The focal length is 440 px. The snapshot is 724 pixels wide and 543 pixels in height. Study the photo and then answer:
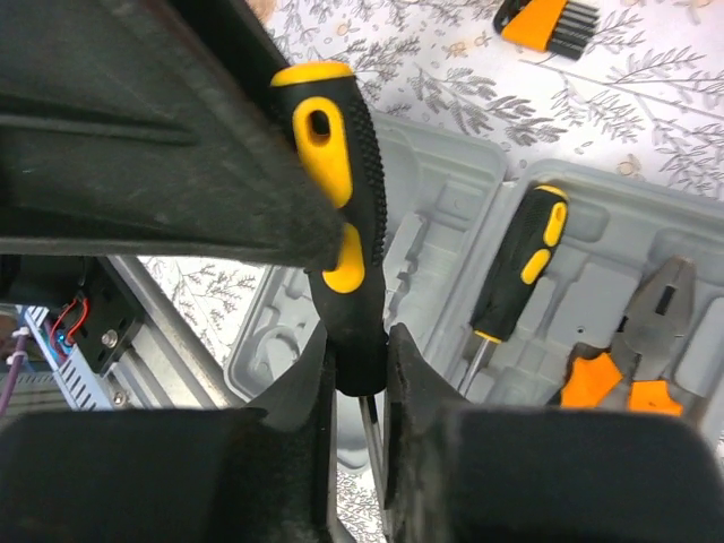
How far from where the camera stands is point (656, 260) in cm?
21.1

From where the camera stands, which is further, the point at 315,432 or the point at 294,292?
the point at 294,292

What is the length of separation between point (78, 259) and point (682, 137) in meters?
0.443

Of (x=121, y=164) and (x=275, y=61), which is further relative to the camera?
(x=275, y=61)

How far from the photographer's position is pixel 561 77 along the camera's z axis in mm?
253

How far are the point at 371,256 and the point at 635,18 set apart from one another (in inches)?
9.60

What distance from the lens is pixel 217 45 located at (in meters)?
0.103

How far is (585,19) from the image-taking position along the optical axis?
251mm

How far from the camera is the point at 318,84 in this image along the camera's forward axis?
0.087m

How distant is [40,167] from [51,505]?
74 mm

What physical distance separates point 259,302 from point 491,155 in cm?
17.1

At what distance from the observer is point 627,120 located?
235 millimetres

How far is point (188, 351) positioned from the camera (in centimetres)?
34.0

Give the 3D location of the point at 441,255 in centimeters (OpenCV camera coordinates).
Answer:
(4.4, -1.3, 25.9)

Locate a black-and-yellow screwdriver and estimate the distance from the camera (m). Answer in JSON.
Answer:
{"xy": [342, 215], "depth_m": 0.093}

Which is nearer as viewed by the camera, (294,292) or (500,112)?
(500,112)

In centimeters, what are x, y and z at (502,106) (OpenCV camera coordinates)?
(8.2, -10.2, 26.5)

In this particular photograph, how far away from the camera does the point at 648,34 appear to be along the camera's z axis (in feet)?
0.778
